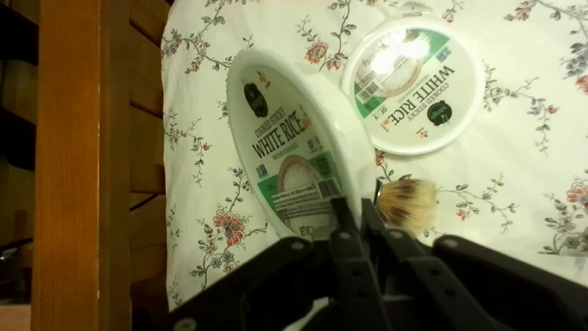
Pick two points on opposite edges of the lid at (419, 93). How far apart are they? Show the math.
True size ≈ 13.5 cm
Opposite edges: (372, 32), (454, 138)
Size in pixels = √((454 - 372)² + (138 - 32)²) = 134 px
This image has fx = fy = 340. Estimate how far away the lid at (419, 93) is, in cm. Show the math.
Depth = focal length · true size / size in pixels = 340 · 13.5 / 134 = 34.3 cm
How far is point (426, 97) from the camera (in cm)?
32.4
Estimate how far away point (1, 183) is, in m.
1.280
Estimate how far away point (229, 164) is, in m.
0.376
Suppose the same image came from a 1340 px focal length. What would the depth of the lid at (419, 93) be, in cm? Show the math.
Depth = focal length · true size / size in pixels = 1340 · 13.5 / 134 = 135.0 cm
